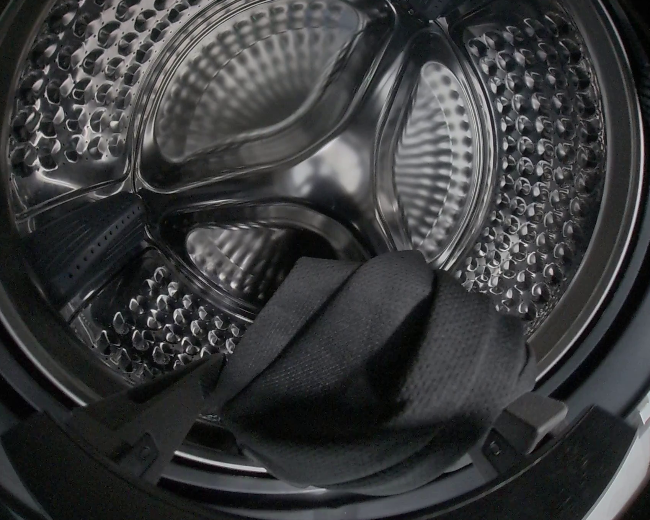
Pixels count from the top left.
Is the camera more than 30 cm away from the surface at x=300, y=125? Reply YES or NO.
NO

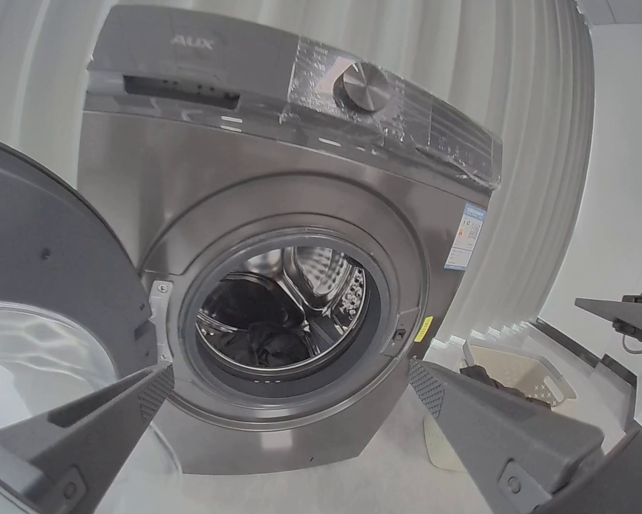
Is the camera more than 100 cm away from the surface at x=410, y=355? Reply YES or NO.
NO

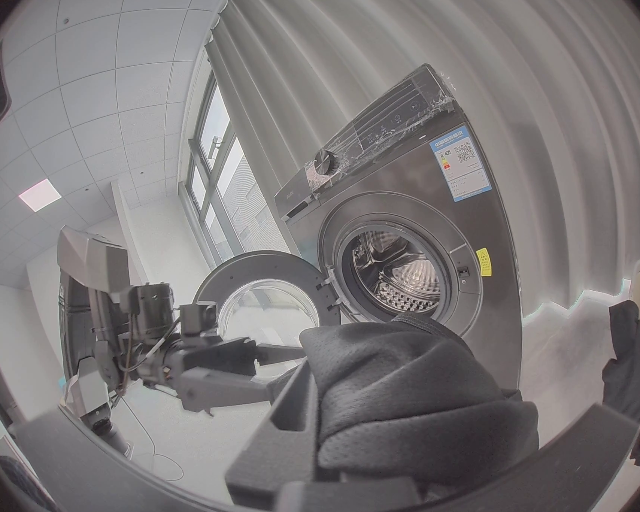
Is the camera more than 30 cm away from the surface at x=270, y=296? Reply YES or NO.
YES

